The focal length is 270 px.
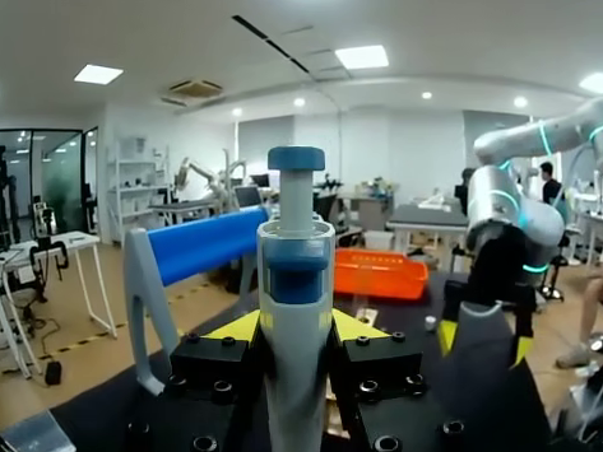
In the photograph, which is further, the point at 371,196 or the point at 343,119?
the point at 343,119

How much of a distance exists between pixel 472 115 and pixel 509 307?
14.086 feet

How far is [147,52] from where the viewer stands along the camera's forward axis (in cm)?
228.5

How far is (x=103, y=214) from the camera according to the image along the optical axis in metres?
3.898

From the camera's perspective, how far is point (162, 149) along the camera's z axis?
467.9 centimetres

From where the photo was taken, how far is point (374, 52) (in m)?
2.664

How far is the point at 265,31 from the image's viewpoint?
88.35 inches

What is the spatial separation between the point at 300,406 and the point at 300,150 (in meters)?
0.083

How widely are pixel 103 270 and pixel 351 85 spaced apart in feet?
14.673

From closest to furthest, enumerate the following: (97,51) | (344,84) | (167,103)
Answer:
(97,51) → (344,84) → (167,103)

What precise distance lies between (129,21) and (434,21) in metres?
2.900

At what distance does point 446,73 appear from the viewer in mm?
3070

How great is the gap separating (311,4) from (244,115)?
13.426ft

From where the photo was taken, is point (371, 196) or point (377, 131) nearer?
point (371, 196)

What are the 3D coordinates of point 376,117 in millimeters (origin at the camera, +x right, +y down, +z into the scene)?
(1566, -2214, 5124)

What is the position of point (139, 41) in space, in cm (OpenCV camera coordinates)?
(-171.3, -194.0, 198.5)

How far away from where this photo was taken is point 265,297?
0.258ft

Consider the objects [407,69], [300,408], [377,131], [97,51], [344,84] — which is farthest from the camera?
[377,131]

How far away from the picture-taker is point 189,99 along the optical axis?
14.394ft

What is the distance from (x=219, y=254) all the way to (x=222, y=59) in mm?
3362

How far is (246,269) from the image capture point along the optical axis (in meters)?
0.552

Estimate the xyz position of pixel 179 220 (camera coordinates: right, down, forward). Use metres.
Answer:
(-1.488, -0.049, 3.071)

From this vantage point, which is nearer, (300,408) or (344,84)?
(300,408)
